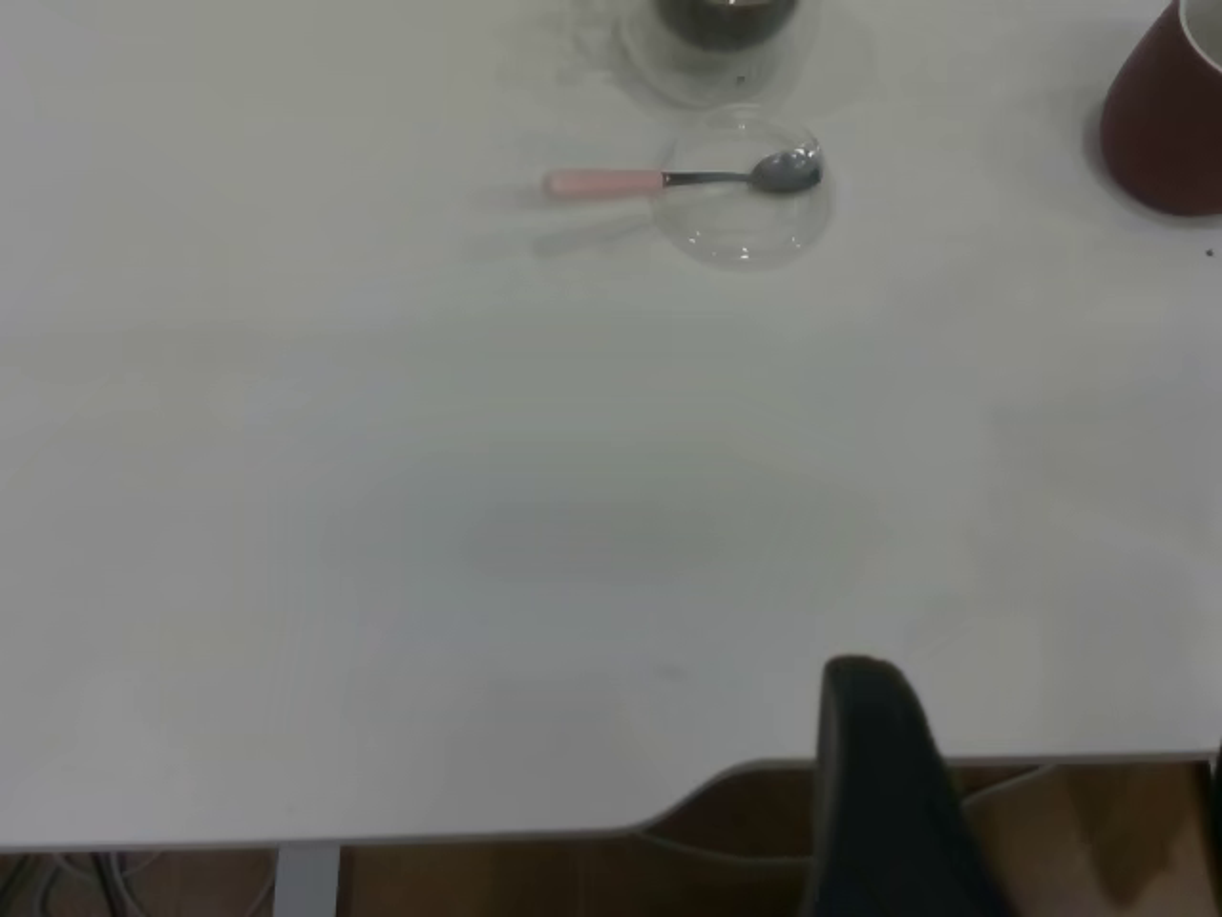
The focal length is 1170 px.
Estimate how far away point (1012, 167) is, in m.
0.592
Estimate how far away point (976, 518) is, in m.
0.513
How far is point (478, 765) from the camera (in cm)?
46.1
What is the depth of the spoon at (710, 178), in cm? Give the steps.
Real size: about 13.4 cm
Edges: (551, 193), (821, 168)
Size in pixels = sqrt((821 - 551)^2 + (193 - 168)^2) = 271 px
Distance from the camera = focal length * real size / size in pixels = 1170 * 13.4 / 271 = 57.9 cm
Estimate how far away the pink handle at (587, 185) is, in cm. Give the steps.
Real size: about 5.8 cm
Edges: (545, 185), (663, 185)
Size in pixels = 663 - 545 = 118 px
Distance from the camera = focal length * real size / size in pixels = 1170 * 5.8 / 118 = 57.5 cm
